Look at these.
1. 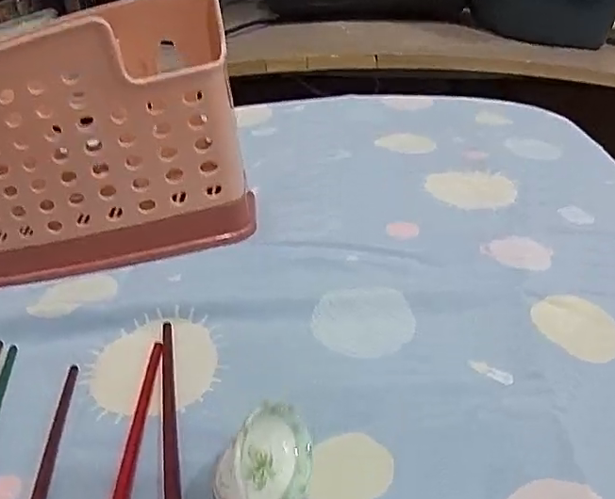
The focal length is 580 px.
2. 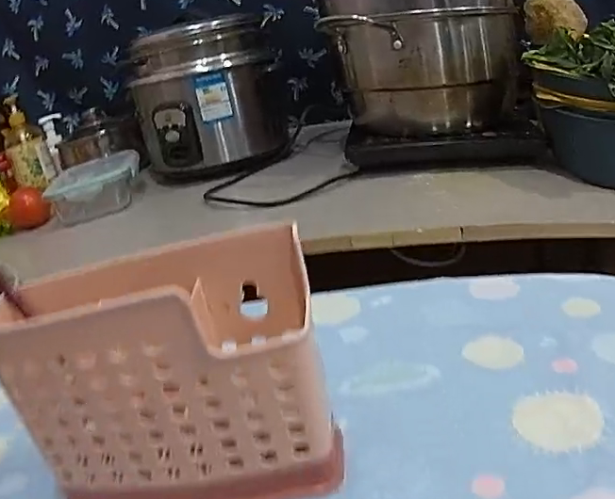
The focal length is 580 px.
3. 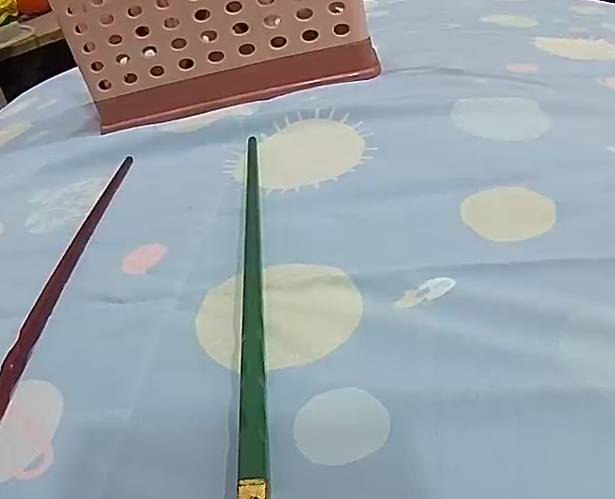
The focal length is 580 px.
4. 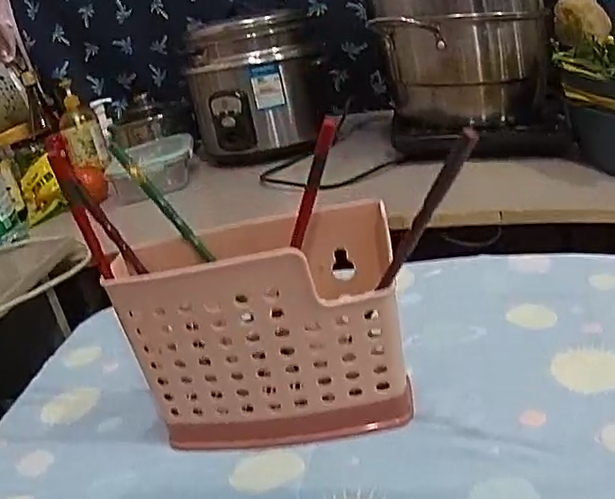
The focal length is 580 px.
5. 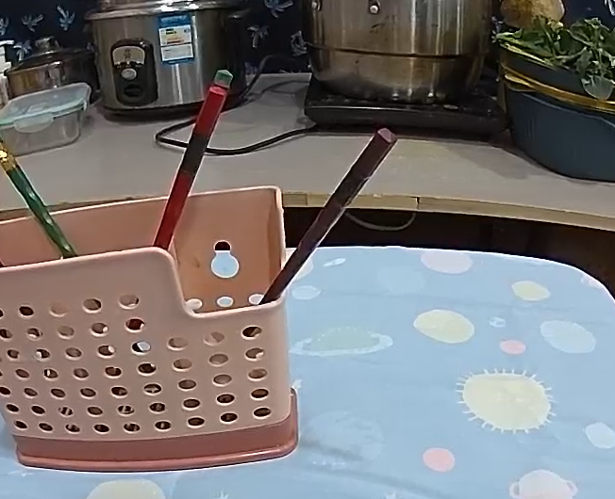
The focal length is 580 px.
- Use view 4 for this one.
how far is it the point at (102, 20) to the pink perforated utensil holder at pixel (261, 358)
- Looks like 114.3 centimetres.
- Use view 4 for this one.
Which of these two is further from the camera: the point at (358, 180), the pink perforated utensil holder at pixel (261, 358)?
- The point at (358, 180) is further away.
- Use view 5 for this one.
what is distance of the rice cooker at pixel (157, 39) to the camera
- Close to 82.9 centimetres.
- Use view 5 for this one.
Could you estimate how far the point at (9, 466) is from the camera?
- Depth: 32.8 centimetres.
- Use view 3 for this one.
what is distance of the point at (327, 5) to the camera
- 32.8 centimetres, roughly.
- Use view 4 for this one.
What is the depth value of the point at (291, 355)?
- That's 37.4 centimetres.
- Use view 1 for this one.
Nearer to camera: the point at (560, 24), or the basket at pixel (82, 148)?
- The basket at pixel (82, 148) is closest.
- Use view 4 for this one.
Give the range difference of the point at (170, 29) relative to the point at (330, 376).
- It's 85.0 centimetres farther away.
